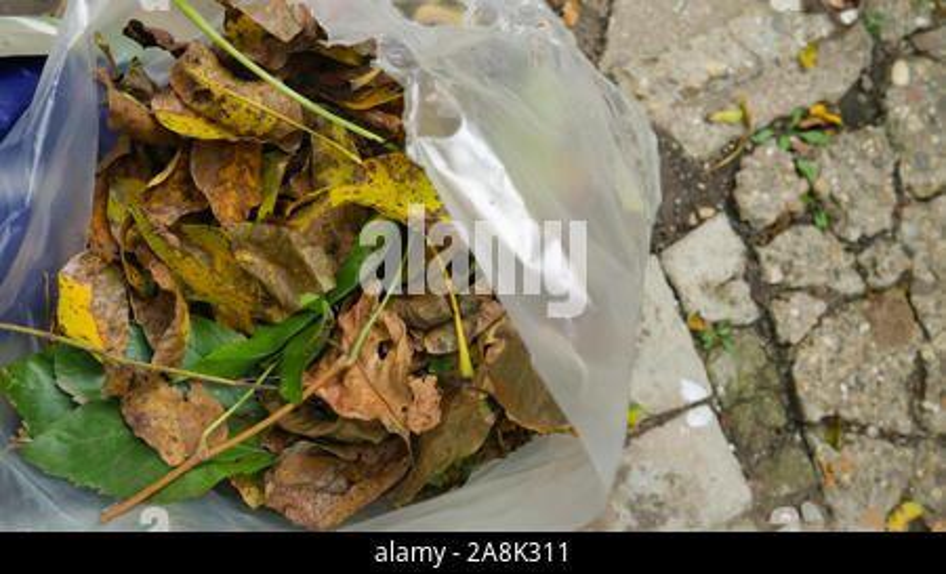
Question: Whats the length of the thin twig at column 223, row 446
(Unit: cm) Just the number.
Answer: 12.9

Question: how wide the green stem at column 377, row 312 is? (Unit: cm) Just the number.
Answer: 0.3

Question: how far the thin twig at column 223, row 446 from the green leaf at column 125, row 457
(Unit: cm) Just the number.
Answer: 4.5

